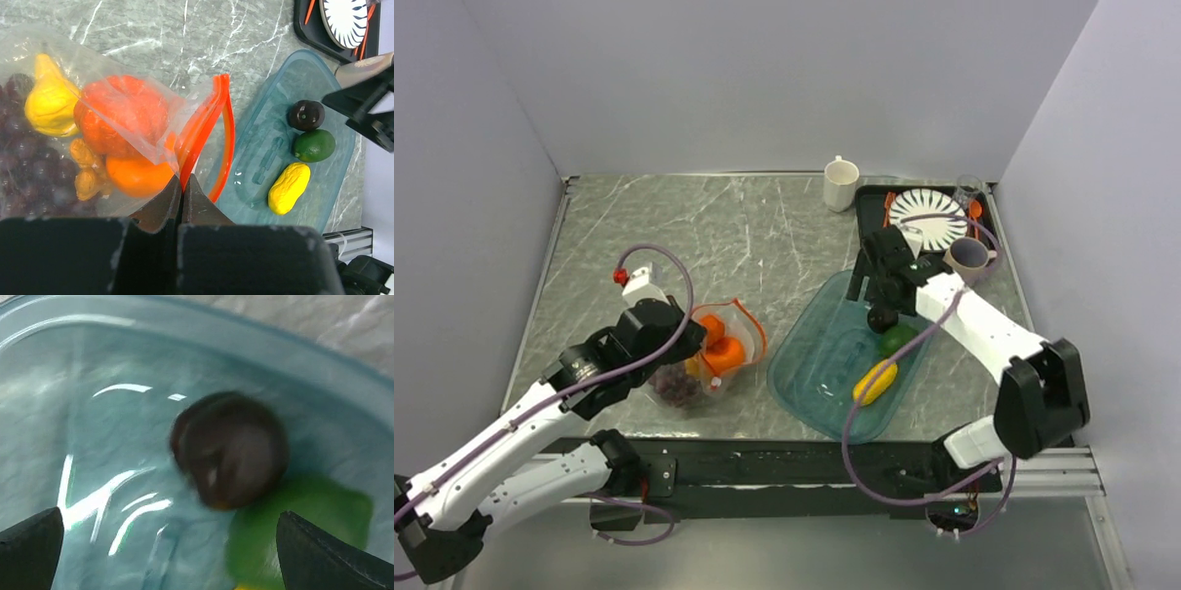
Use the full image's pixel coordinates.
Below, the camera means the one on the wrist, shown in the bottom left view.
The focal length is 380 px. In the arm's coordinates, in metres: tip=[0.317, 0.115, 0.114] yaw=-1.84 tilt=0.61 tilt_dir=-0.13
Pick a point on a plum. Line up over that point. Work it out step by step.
Plum: pixel (230, 449)
Where the gripper would land: (182, 477)
Gap right in the image ≈ 0.024 m
Gap up in the image ≈ 0.018 m
Image right, in the arm's axes = (cos(yaw), sin(yaw)) = (cos(-1.84), sin(-1.84)) = (-0.266, -0.964)
Image up, in the arm's axes = (-sin(yaw), cos(yaw)) = (0.964, -0.266)
Move = gap right × image right + gap up × image up = 0.024 × (-0.266, -0.964) + 0.018 × (0.964, -0.266) = (0.011, -0.028) m
Target = tip + move = (0.317, 0.115) + (0.011, -0.028) = (0.328, 0.087) m
Length of the move = √(0.011² + (-0.028)²) = 0.030 m
Lined up before moving (within 0.02 m)? 0.030 ≥ 0.02, so no
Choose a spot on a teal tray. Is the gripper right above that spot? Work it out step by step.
Teal tray: pixel (6, 465)
Where the gripper would land: (182, 477)
Gap right in the image ≈ -0.127 m
Gap up in the image ≈ -0.007 m (measured parallel to the ground, though from here the point appears above the landing spot)
Image right, in the arm's axes = (cos(yaw), sin(yaw)) = (cos(-1.84), sin(-1.84)) = (-0.266, -0.964)
Image up, in the arm's axes = (-sin(yaw), cos(yaw)) = (0.964, -0.266)
Move = gap right × image right + gap up × image up = -0.127 × (-0.266, -0.964) + (-0.007) × (0.964, -0.266) = (0.027, 0.124) m
Target = tip + move = (0.317, 0.115) + (0.027, 0.124) = (0.344, 0.239) m
Length of the move = √(0.027² + 0.124²) = 0.127 m
Lined up (within 0.02 m)? 0.127 ≥ 0.02, so no
